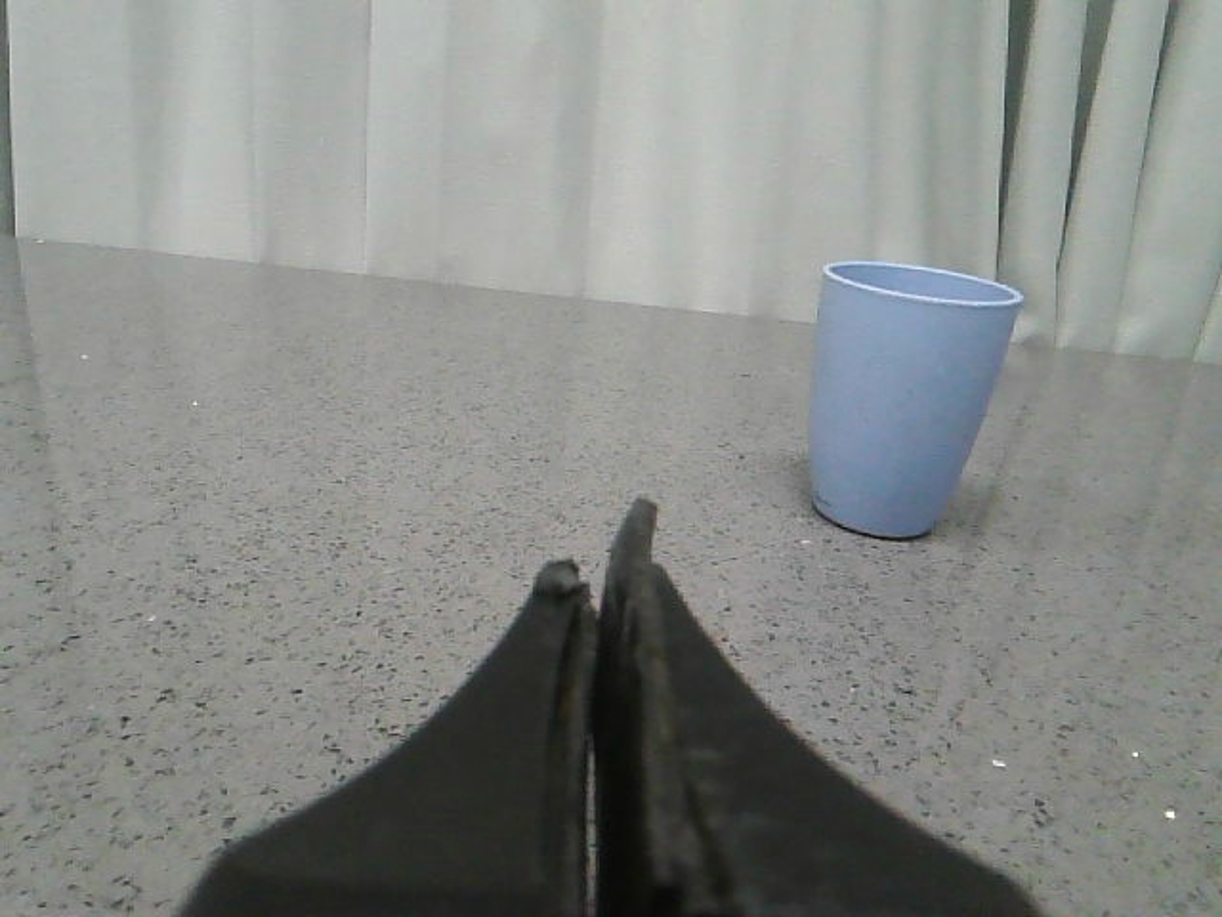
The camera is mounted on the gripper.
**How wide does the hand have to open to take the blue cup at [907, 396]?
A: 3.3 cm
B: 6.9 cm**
B

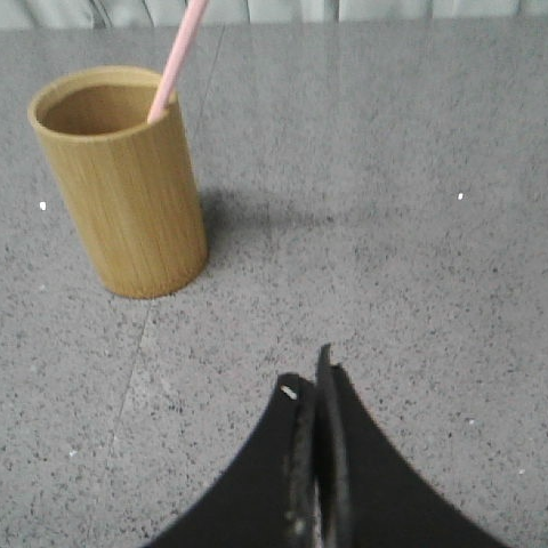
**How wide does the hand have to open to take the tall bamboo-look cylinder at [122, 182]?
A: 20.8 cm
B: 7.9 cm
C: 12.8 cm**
B

